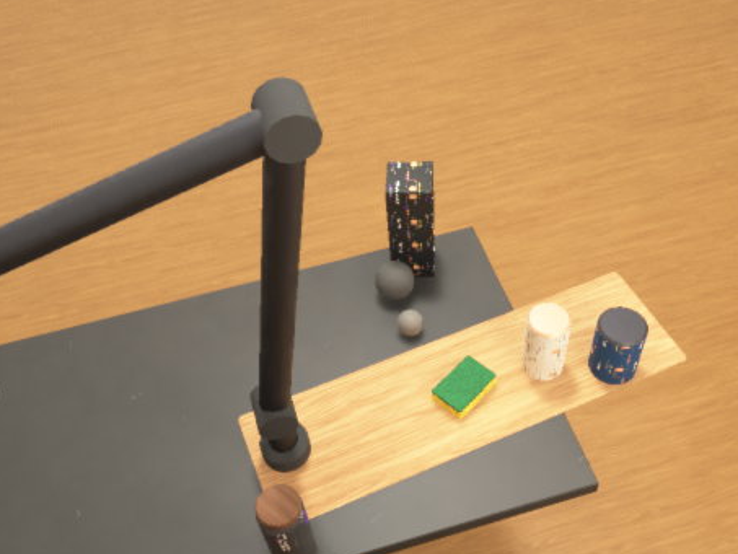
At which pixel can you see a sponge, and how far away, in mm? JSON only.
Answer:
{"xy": [463, 386], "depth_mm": 1241}

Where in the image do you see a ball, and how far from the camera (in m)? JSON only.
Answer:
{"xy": [395, 281], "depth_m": 1.348}

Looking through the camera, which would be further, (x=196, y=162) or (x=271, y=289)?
(x=271, y=289)

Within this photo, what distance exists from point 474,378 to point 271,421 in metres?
0.334

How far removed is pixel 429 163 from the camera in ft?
4.293

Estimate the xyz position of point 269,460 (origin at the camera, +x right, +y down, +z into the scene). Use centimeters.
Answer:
(-14.4, 26.6, 118.1)

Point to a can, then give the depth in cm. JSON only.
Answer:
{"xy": [544, 341], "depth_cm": 118.6}

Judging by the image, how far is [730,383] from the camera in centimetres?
217.9

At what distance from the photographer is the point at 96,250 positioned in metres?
2.683

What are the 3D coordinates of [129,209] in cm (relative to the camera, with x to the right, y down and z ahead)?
(-22.8, -6.4, 78.3)

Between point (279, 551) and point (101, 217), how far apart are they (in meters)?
0.509

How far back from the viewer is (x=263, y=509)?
1.007 m

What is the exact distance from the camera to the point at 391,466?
3.917 feet

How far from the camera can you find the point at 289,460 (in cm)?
117.7

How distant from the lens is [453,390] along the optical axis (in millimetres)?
1239

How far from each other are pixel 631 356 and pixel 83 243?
2.026 meters

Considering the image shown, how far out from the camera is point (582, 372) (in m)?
1.273

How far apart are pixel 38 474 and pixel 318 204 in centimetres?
163.8
